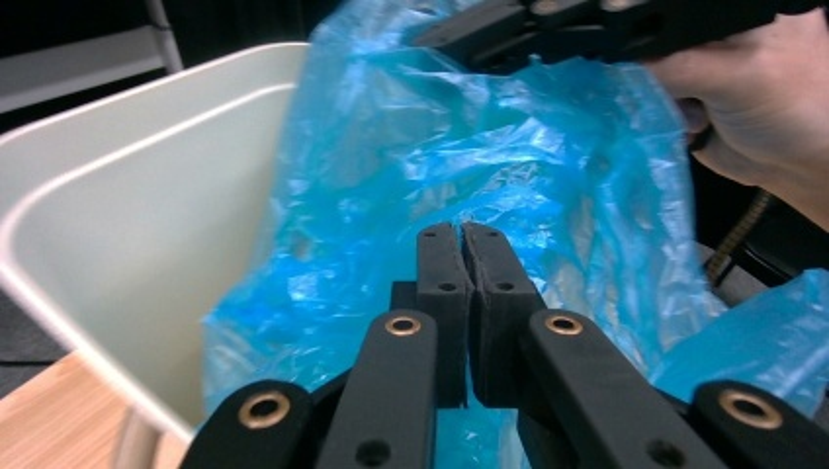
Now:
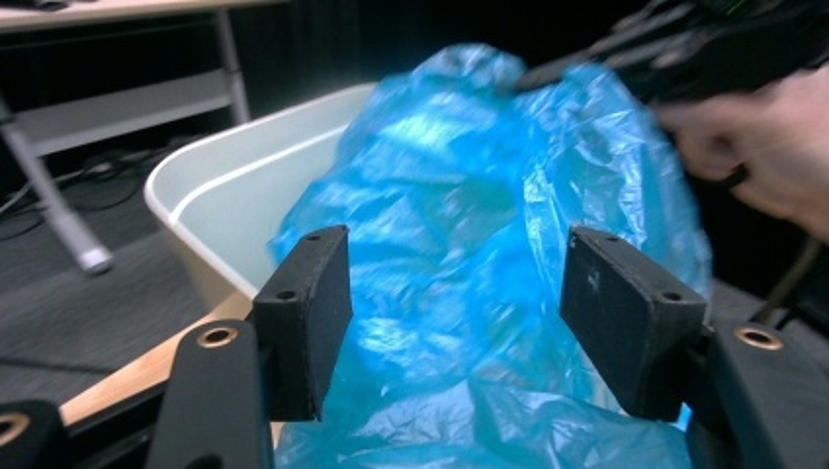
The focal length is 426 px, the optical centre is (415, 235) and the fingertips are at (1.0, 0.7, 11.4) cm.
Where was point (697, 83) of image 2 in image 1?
[660, 34]
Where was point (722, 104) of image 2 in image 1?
[691, 61]
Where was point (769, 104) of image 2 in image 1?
[748, 59]
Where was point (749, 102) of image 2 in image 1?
[725, 57]
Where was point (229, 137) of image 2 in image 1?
[90, 113]
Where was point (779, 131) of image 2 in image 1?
[758, 93]
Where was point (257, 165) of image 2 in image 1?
[141, 144]
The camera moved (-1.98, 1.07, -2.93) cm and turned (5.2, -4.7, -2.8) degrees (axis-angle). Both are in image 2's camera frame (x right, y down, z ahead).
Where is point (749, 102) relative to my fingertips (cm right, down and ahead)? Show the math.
In image 1: (725, 57)
Lens distortion: small, but the shift is too small to rely on once the turn is undone
Estimated depth ~ 19.0 cm
Right of the camera ~ 15.1 cm
Down from the camera ~ -6.0 cm
From the fingertips = (right, down, depth) - fingertips = (15.1, -6.0, 19.0) - (1.0, 0.7, 11.4) = (14.1, -6.7, 7.6) cm
Between the fingers? no
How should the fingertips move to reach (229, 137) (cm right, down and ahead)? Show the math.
In image 1: (90, 113)
Lens distortion: small
Corrected for the turn = (90, 113) rotated by (-5.2, 4.7, 2.8) degrees = (153, 146)
Disparity in x = 153 - 229 = -76 px
Pixels from centre = 153 - 415 = -262 px
Depth = (focal length * move right - pixels from centre * move ahead) / disparity = (426 * (-1.98) - (-262) * (-2.93)) / (-76) = (-843.48 - 767.66) / (-76) = -1611.14 / (-76) = 21.2 cm
Right of the camera = (x - centre x) * depth / focal length = (229 - 415) * 21.2 / 426 = -9.3 cm
Down from the camera = (y - centre y) * depth / focal length = (137 - 235) * 21.2 / 426 = -4.9 cm
From the fingertips = (right, down, depth) - fingertips = (-9.3, -4.9, 21.2) - (1.0, 0.7, 11.4) = (-10.3, -5.6, 9.8) cm
Between the fingers? no
